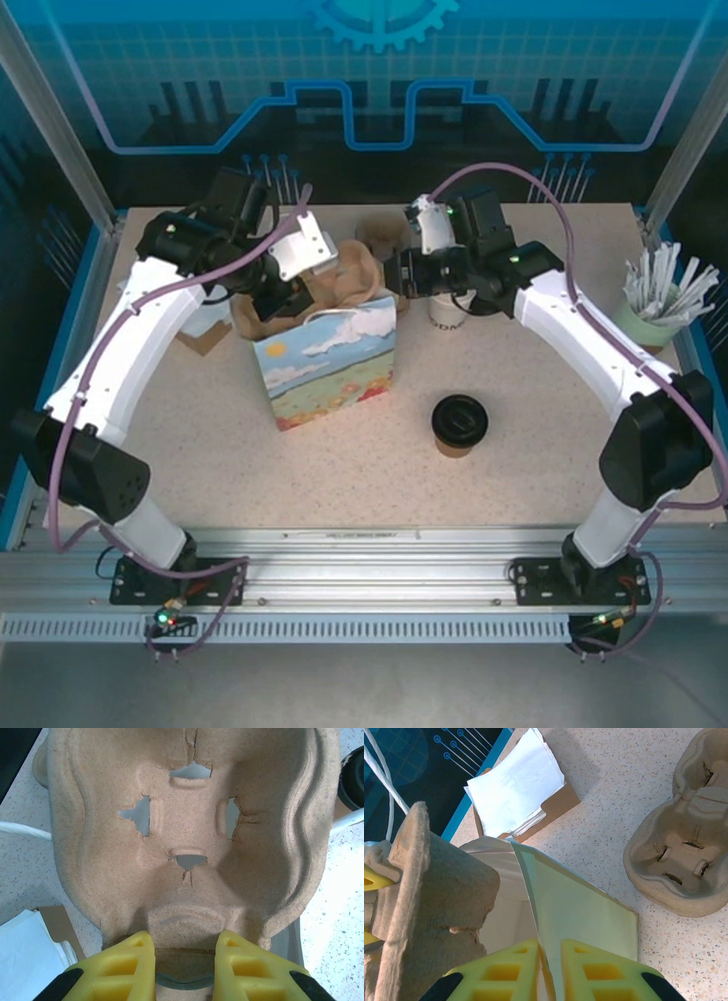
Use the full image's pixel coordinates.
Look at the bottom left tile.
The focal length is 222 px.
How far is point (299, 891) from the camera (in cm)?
8.2
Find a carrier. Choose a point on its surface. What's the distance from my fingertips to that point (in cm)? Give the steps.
Where the fingertips would meet: at (185, 945), depth ≈ 9.3 cm
Carrier: at (187, 813), depth ≈ 10.9 cm
Forward = object depth - fingertip depth = 10.9 - 9.3 = 1.6 cm
Right of the fingertips ≈ 0.2 cm
Down from the fingertips ≈ -5.9 cm
Straight-line distance = sqrt(forward^2 + right^2 + down^2) = sqrt(1.6^2 + 0.2^2 + (-5.9)^2) = 6.1 cm
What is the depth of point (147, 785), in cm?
10.2
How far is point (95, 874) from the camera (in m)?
0.09
